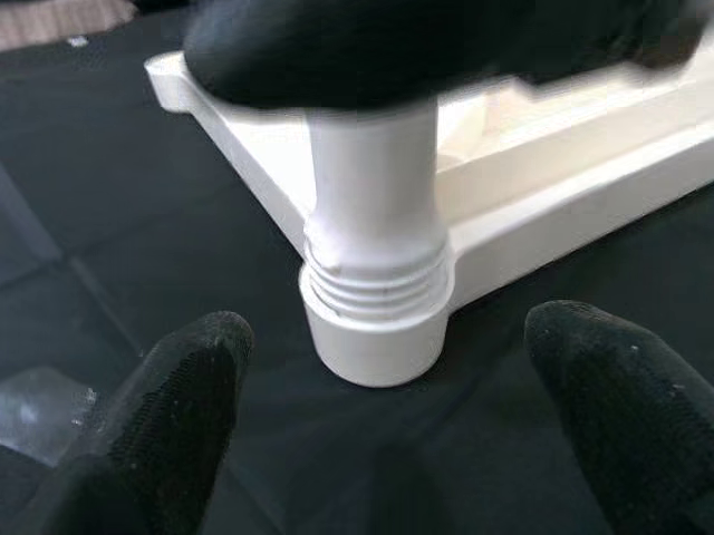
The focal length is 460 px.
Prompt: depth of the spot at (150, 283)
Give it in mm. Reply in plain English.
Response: Depth: 222 millimetres.

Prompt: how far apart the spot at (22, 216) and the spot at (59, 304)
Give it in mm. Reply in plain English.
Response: Estimated: 95 millimetres.

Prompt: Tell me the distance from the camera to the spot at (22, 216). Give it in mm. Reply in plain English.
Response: 270 millimetres.

